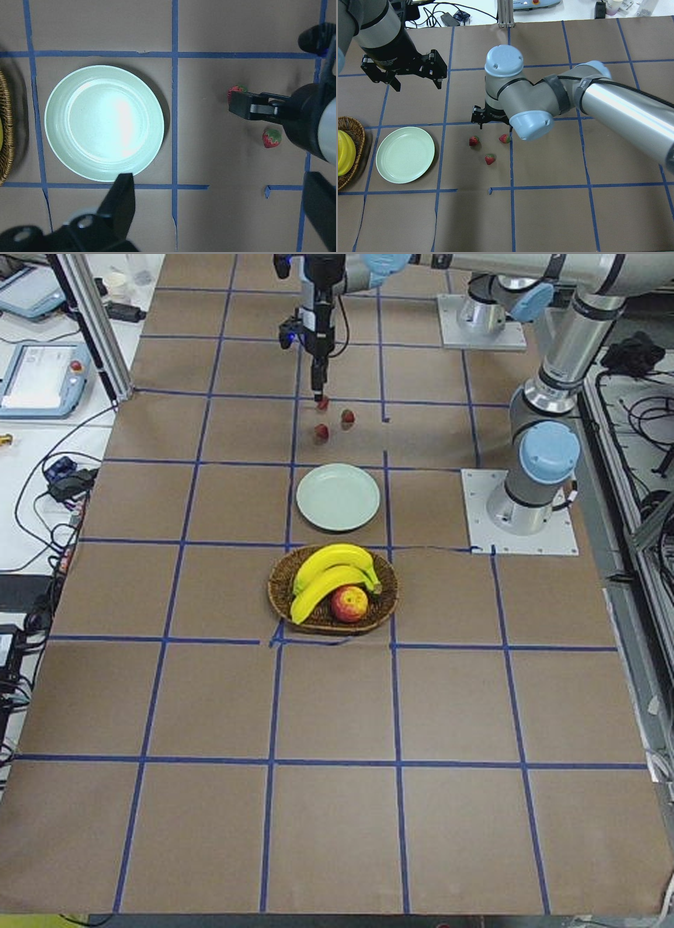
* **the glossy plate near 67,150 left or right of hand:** left
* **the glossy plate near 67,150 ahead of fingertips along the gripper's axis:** 31 cm
